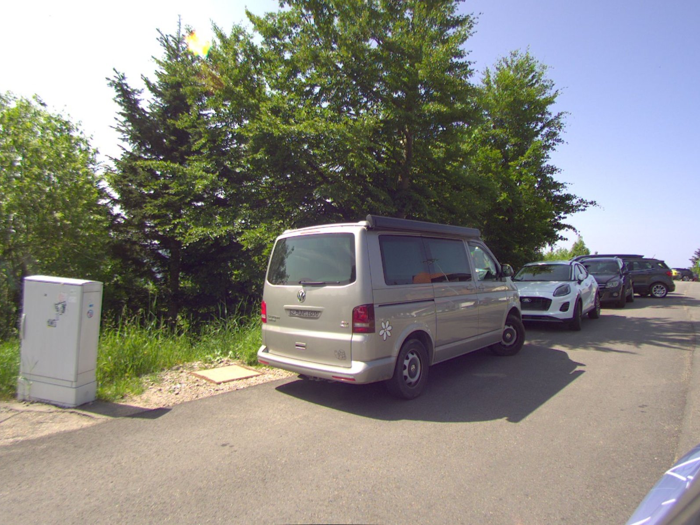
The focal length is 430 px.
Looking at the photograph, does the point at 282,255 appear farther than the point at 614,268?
No

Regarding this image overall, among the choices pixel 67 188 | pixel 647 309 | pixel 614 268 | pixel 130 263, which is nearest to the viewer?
pixel 67 188

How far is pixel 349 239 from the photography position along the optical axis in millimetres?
4603

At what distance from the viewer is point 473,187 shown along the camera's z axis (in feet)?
40.7

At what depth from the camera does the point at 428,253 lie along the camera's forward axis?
537cm

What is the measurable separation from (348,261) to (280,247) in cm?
114

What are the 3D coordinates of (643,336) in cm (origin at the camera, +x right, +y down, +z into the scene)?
(567, 138, 868)

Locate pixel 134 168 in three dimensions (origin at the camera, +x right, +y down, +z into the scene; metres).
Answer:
(-5.60, -2.35, 11.02)

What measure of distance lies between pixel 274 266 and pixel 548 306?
6.76 metres

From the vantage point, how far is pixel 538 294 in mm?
9694

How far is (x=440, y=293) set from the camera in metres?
5.38

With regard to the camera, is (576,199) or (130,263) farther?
(576,199)

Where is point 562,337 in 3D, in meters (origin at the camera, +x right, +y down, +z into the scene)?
(4.19, 1.42, 8.80)

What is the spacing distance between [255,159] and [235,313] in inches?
161

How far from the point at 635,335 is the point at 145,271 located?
11631 mm

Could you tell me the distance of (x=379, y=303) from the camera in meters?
4.54

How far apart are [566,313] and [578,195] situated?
9.76m

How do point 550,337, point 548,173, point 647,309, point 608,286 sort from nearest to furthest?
point 550,337
point 647,309
point 608,286
point 548,173

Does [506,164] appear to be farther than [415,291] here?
Yes

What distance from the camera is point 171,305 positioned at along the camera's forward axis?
12.5 metres

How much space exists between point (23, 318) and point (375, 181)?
747cm

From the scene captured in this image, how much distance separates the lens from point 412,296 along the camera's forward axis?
497 cm

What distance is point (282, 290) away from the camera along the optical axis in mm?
5106
